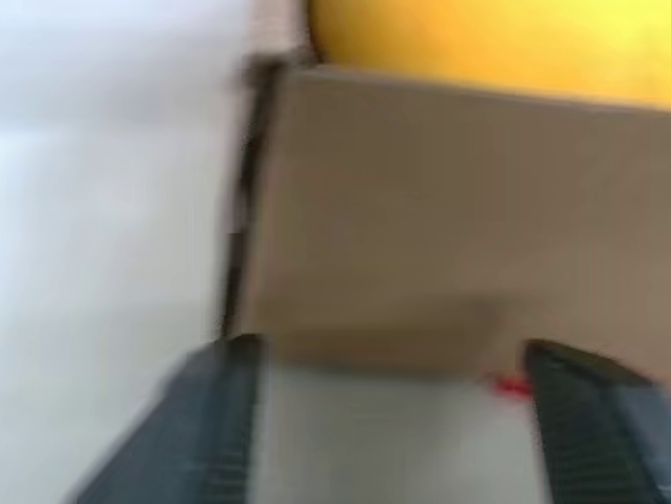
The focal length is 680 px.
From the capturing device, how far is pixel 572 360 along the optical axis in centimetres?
8.8

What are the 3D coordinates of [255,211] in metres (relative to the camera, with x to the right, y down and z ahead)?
(-0.010, -0.005, 0.084)

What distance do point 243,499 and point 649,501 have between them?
4.4 centimetres

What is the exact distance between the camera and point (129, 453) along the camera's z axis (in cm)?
6.7

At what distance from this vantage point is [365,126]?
0.077 metres

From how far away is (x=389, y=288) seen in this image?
10.0 cm

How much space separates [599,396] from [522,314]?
3.0 centimetres

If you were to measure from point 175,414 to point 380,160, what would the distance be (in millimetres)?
37

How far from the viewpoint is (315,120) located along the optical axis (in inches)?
3.07

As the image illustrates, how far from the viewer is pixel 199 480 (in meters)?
0.062

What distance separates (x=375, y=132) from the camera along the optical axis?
0.253ft

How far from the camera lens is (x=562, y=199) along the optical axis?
87 mm

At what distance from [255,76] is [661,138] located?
0.156 feet

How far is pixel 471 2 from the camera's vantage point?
10.7 cm

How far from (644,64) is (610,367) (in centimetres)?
4.9

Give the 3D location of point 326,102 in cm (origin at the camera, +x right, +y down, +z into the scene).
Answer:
(-0.1, -1.7, 7.8)

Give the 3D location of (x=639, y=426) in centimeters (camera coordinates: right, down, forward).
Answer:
(3.1, 1.8, 6.7)
